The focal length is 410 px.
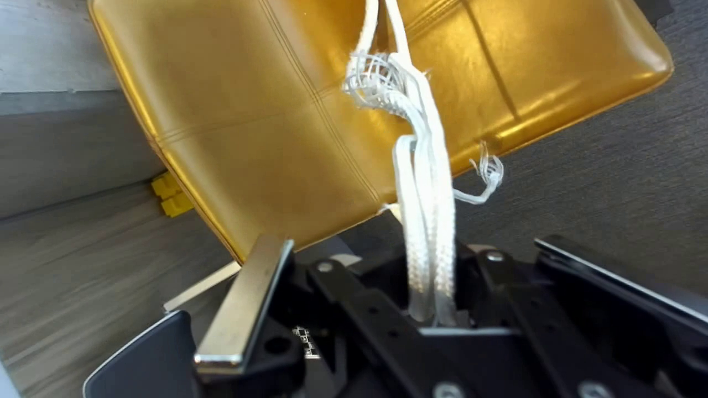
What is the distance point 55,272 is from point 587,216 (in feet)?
4.927

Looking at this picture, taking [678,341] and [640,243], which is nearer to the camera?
[678,341]

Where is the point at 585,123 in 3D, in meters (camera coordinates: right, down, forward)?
(0.679, -0.224, 1.189)

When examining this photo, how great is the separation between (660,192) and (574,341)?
136.9 centimetres

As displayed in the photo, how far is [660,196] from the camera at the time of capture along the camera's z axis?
116.9 cm

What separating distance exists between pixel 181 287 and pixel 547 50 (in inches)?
49.26

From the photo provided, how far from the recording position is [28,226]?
101.7 cm

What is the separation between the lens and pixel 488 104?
56.1 cm

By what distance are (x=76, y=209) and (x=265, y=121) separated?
2.914ft

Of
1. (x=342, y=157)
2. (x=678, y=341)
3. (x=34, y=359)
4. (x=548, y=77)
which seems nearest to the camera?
(x=678, y=341)

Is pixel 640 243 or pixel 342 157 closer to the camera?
pixel 342 157

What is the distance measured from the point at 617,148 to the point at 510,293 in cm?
130.9

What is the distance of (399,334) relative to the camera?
8.7cm

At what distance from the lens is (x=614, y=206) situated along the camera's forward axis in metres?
1.218

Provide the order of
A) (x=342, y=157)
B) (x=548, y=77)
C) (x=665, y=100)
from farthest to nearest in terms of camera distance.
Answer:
1. (x=665, y=100)
2. (x=342, y=157)
3. (x=548, y=77)

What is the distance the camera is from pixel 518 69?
538 mm

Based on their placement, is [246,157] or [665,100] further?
[665,100]

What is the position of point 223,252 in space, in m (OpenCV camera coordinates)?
(-0.496, 0.200, 1.543)

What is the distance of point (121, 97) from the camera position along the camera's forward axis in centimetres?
64.7

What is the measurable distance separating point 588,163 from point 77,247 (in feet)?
4.838

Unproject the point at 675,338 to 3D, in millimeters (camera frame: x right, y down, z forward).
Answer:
(76, 33, 96)

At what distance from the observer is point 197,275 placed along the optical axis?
141.1 centimetres

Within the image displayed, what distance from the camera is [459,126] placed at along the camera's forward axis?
0.583 m
